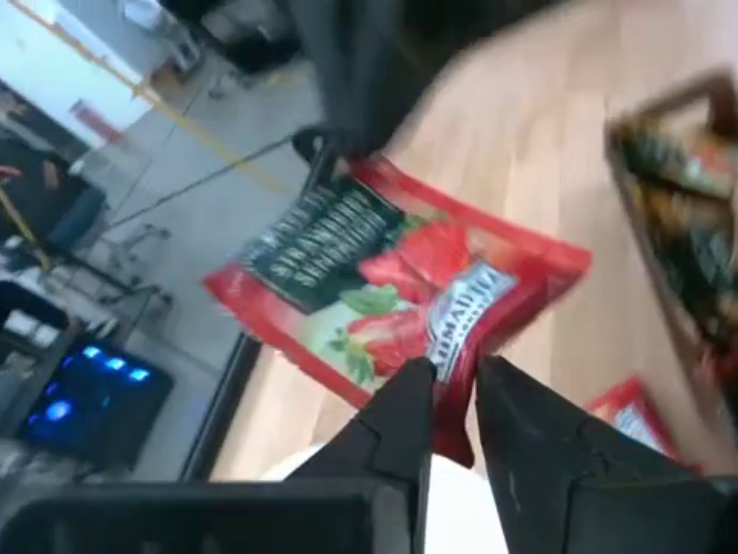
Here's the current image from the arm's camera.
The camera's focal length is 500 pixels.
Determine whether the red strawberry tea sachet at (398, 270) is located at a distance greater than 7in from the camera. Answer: Nope
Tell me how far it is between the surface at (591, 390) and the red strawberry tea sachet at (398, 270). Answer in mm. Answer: 194mm
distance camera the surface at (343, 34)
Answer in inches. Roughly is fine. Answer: 6in
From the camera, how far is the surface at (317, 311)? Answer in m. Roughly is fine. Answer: 0.12m
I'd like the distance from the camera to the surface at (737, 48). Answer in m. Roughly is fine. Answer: 0.34m
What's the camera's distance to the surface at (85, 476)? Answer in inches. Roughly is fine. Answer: 89in
